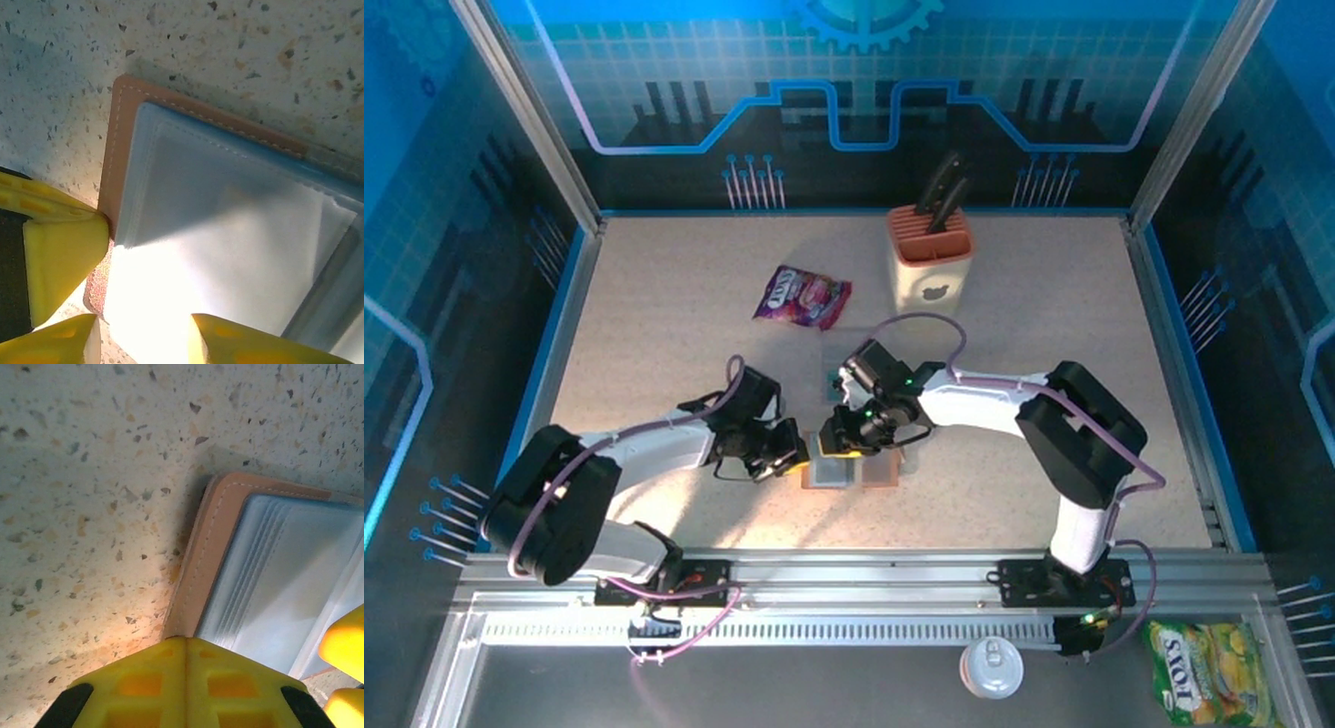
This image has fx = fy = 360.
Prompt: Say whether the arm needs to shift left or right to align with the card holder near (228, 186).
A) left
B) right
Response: B) right

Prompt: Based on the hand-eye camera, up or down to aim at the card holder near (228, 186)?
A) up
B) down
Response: A) up

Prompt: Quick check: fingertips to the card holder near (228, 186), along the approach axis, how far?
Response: 1.1 centimetres

